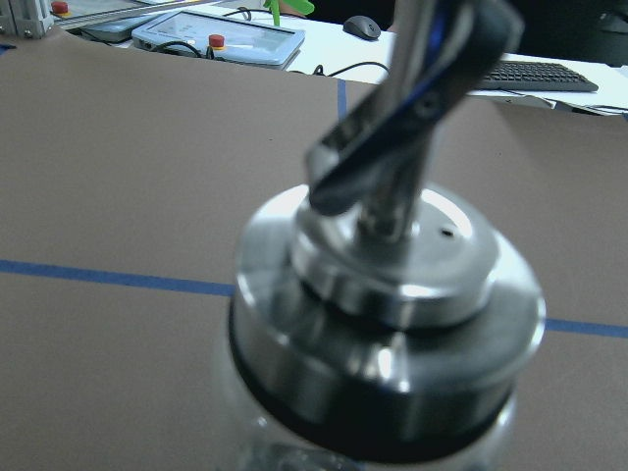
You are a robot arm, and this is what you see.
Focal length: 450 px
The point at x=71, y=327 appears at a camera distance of 25.0 centimeters.
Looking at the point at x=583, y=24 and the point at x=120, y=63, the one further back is the point at x=583, y=24.
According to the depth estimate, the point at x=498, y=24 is 10.3 centimeters from the camera.
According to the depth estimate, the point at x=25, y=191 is 33.5 centimeters from the camera.
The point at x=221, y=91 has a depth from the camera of 52.2 centimeters.
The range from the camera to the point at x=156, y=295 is 27.6 centimeters.
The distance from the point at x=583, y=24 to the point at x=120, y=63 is 66.3 centimeters.
